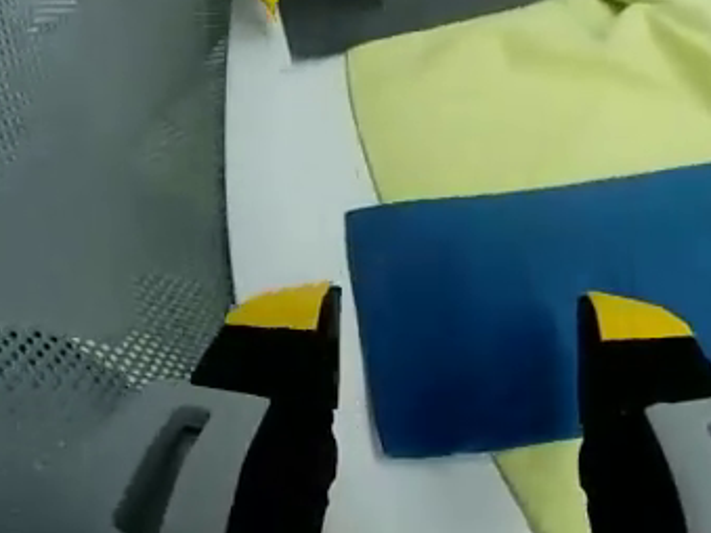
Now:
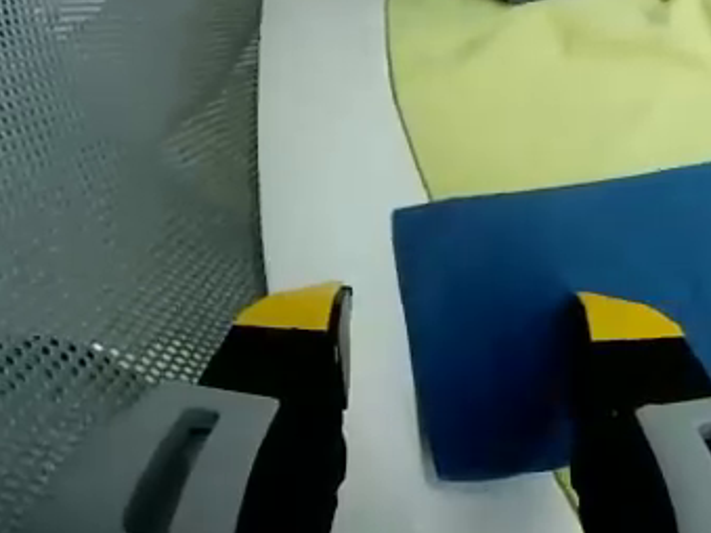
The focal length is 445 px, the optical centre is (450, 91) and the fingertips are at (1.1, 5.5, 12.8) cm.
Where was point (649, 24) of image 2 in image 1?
[596, 39]
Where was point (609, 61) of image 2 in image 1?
[555, 76]
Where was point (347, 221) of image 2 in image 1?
[304, 219]
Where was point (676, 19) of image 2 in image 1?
[623, 36]
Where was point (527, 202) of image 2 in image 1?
[472, 207]
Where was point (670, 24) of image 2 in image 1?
[616, 40]
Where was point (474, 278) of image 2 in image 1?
[421, 276]
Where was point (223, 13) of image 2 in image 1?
[192, 16]
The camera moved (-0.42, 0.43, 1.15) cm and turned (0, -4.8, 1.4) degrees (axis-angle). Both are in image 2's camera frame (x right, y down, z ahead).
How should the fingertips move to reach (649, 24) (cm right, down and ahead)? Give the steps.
Same point in image 1: (596, 39)
Lens distortion: too large to triangulate
Depth by eye ≈ 21.4 cm
Right of the camera ≈ 10.3 cm
Down from the camera ≈ -3.5 cm
Offset = (right, down, depth) - fingertips = (10.3, -3.5, 21.4) - (1.1, 5.5, 12.8) = (9.2, -9.0, 8.6) cm
Between the fingers? no
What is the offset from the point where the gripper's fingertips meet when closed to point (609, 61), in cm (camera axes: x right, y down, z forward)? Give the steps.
Same point in image 1: (555, 76)
Lens distortion: too large to triangulate
Depth by eye ≈ 19.6 cm
Right of the camera ≈ 7.3 cm
Down from the camera ≈ -1.4 cm
Offset = (right, down, depth) - fingertips = (7.3, -1.4, 19.6) - (1.1, 5.5, 12.8) = (6.2, -6.9, 6.8) cm
Between the fingers? no
